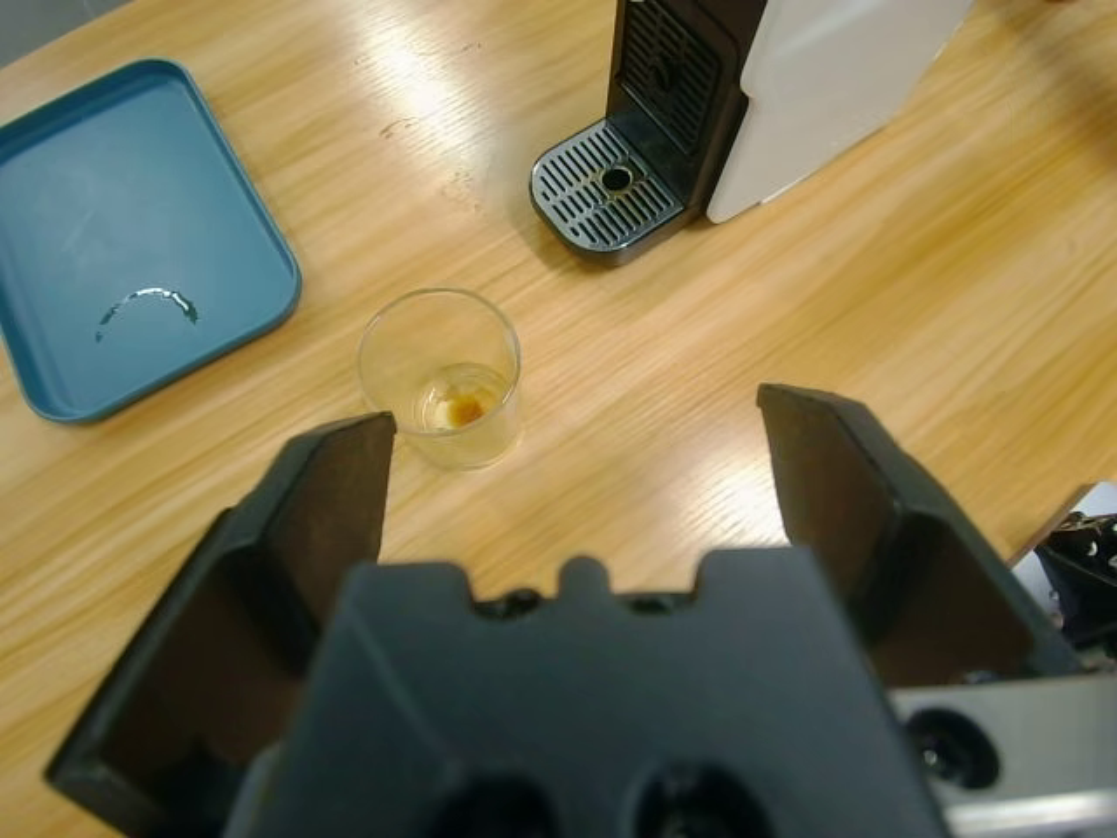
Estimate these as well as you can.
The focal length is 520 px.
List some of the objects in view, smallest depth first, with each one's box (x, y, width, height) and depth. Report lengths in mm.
black coffee machine: [531, 0, 439, 265], 254 mm
clear glass cup: [358, 288, 164, 182], 303 mm
blue tray: [0, 59, 300, 363], 323 mm

